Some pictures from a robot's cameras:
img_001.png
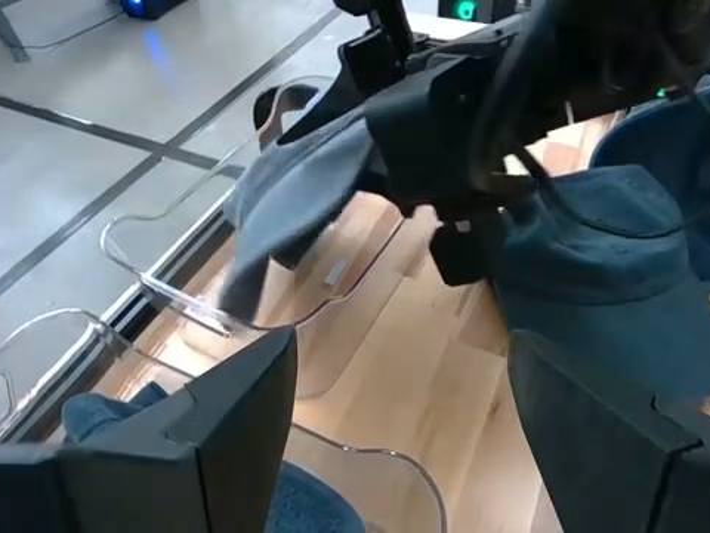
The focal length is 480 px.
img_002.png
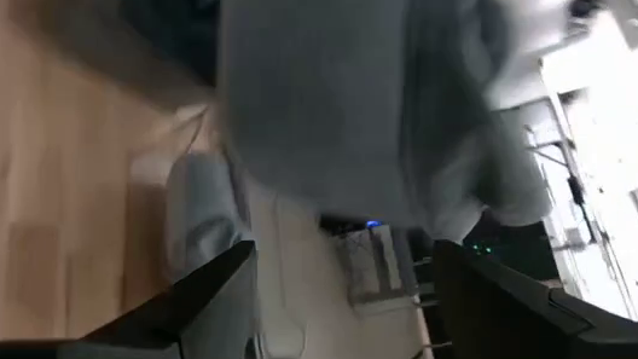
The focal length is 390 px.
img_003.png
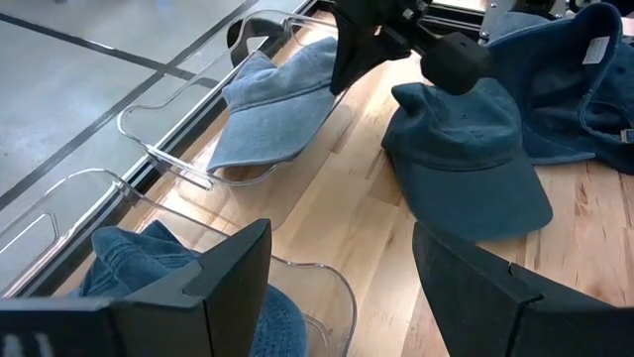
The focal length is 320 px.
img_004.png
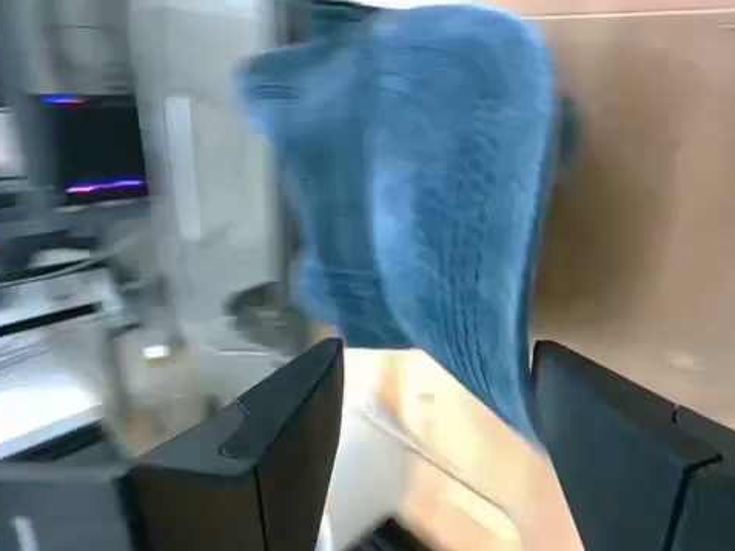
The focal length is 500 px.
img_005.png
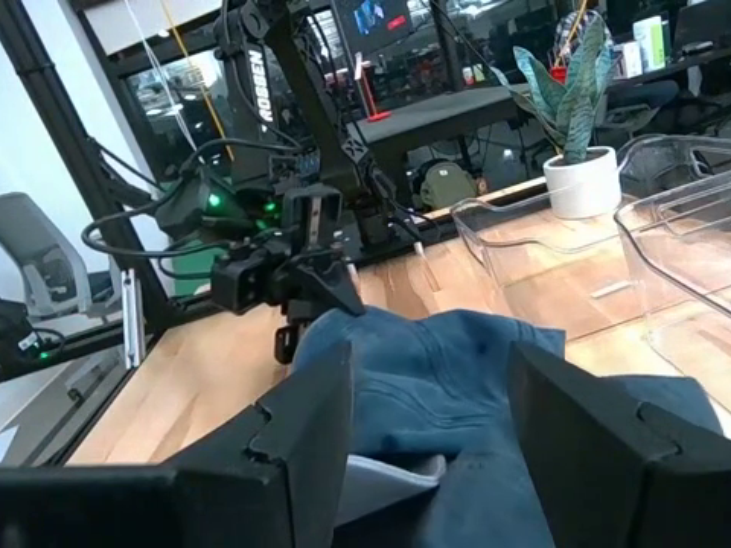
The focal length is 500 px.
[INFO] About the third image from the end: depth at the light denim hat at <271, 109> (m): 0.338
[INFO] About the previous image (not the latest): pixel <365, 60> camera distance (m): 0.154
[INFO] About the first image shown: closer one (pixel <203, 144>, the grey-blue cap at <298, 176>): grey-blue cap at <298, 176>
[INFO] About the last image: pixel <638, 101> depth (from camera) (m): 2.794
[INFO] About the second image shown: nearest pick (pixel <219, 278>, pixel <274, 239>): pixel <219, 278>
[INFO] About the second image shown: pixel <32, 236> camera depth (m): 0.306
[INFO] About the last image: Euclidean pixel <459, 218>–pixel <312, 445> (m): 0.717
